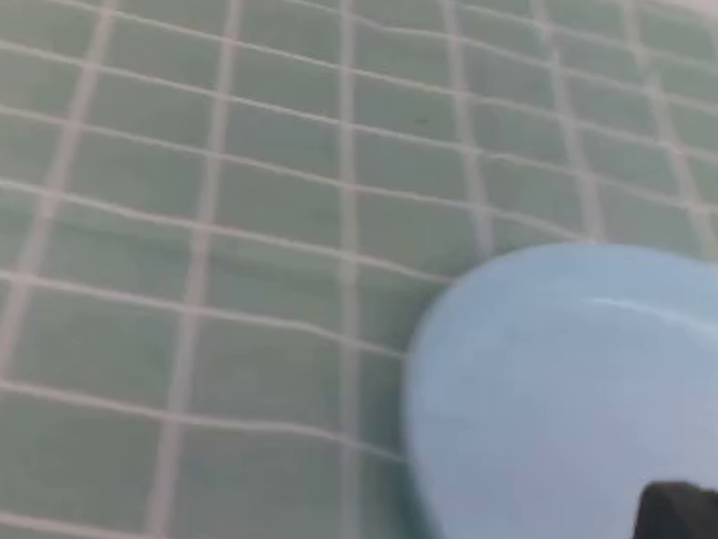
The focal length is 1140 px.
### Checking: how far is pixel <356, 27> from pixel <717, 49>? (Unit: millimeters)
198 mm

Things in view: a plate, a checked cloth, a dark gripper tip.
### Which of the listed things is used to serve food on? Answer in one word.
Plate

### Checking: how far is the light blue plate at pixel <594, 404> from my camera right now? (Unit: millimeters)
347 mm

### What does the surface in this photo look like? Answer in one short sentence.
It is a green surface with a grid of pale lines.

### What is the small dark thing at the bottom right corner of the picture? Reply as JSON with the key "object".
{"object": "gripper tip"}

